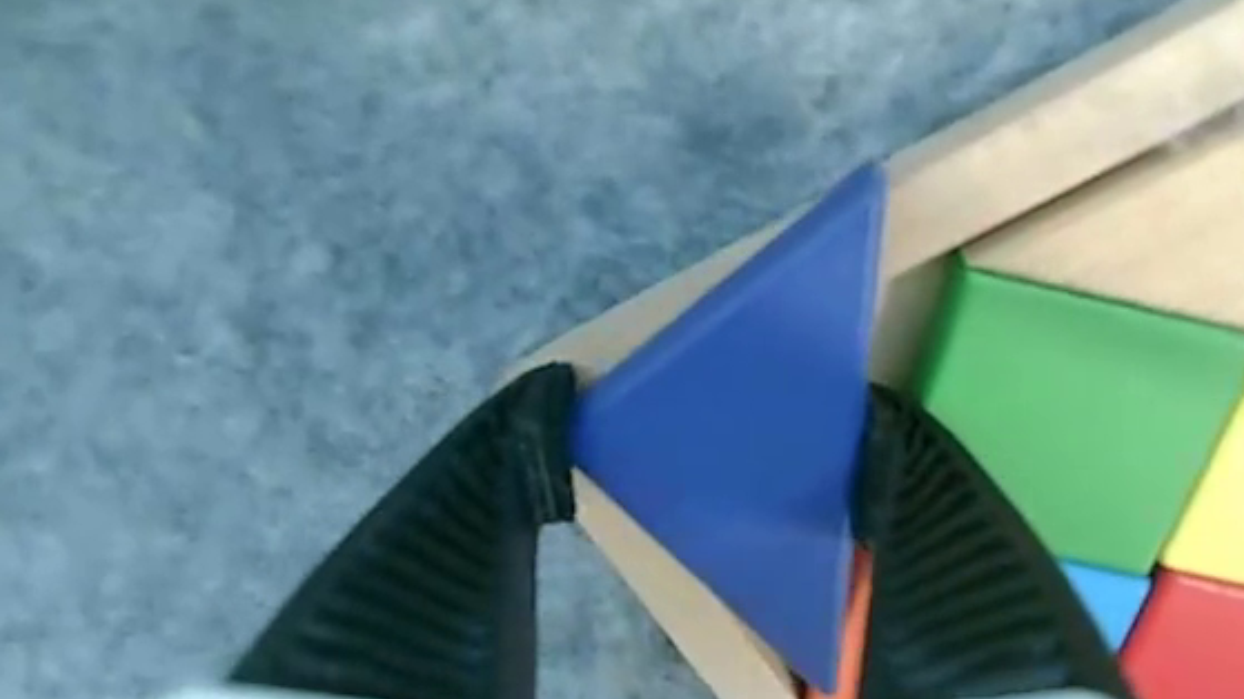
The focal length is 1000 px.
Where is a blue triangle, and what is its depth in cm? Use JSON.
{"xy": [719, 432], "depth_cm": 11.1}
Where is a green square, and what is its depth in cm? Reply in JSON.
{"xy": [1091, 404], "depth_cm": 11.7}
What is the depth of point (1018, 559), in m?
0.091
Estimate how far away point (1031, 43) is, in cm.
11.1
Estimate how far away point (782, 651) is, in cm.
12.5
